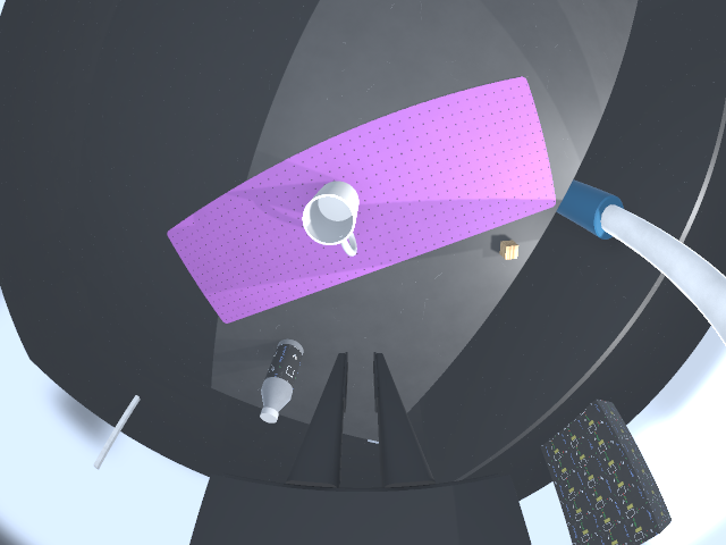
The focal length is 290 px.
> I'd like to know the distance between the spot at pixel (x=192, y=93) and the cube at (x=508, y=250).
approx 144.3cm
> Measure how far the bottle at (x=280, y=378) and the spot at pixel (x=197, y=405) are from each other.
It's about 231.0cm.
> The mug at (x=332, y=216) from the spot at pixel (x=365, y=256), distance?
About 8.7cm.
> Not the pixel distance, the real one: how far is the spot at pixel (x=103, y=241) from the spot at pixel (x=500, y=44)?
Approximately 222.2cm.
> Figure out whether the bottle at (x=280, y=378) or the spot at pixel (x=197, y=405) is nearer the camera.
Pretty sure it's the bottle at (x=280, y=378).
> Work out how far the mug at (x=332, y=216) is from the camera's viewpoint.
I'd say 44.4cm.
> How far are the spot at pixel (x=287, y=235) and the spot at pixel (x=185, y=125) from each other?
I'd say 115.7cm.
